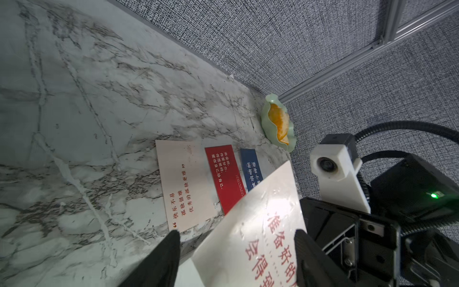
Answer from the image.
**Question:** Forward distance along the approach axis, fingertips to the blue card located at (251, 168)?
A) 20.9 cm
B) 31.1 cm
**Answer:** B

**Question:** Could you work out how far sideways the hand must move to line up with the blue card located at (251, 168)?
A) left 4.7 cm
B) right 4.7 cm
**Answer:** B

